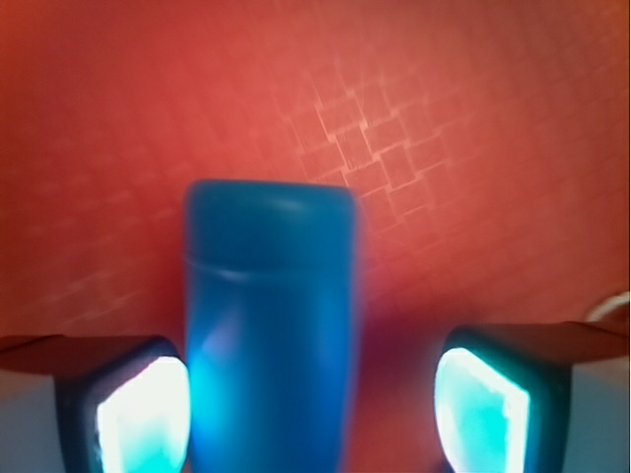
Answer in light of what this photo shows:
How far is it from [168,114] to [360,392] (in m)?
0.093

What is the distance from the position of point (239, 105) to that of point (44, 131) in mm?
52

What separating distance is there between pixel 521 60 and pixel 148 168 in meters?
0.107

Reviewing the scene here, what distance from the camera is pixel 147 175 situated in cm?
8.3

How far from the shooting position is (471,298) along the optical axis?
9.2cm

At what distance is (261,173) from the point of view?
0.084 m

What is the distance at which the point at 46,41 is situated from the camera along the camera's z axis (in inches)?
3.04

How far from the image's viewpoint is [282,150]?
84 mm

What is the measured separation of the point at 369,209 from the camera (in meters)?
0.087

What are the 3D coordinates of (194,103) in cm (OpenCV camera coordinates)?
(-2.7, -3.5, 8.2)

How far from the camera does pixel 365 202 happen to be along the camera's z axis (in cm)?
8.7

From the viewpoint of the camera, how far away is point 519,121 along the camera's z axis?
88 millimetres

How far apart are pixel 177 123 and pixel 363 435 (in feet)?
0.336

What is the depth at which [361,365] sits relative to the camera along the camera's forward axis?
92 millimetres

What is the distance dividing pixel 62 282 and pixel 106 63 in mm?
59

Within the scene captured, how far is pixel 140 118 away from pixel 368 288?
75 mm

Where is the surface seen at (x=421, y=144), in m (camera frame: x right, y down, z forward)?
(0.033, -0.026, 0.086)

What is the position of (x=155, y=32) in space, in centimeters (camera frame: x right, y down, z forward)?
(-3.7, -5.4, 7.9)
